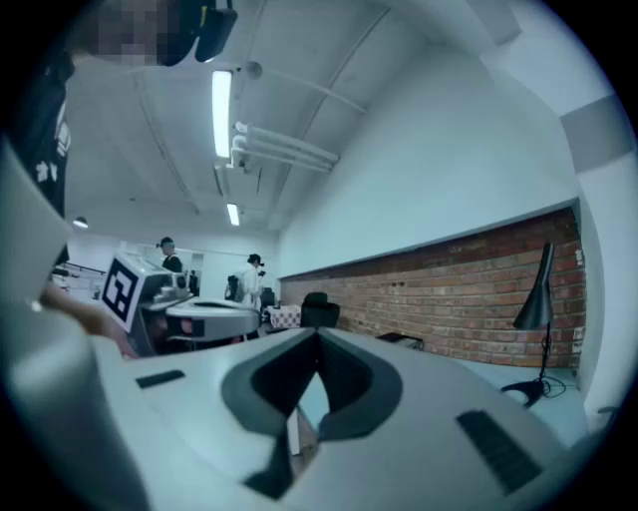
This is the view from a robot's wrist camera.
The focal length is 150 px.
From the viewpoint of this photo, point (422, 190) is 0.732m away.
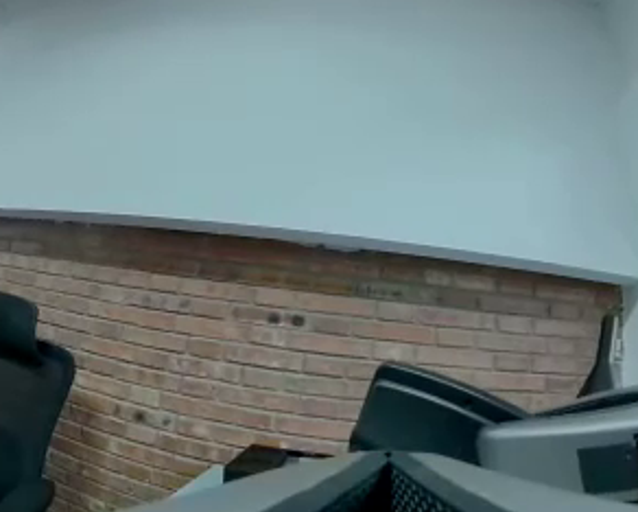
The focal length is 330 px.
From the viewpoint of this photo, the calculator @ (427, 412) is 0.152m away.
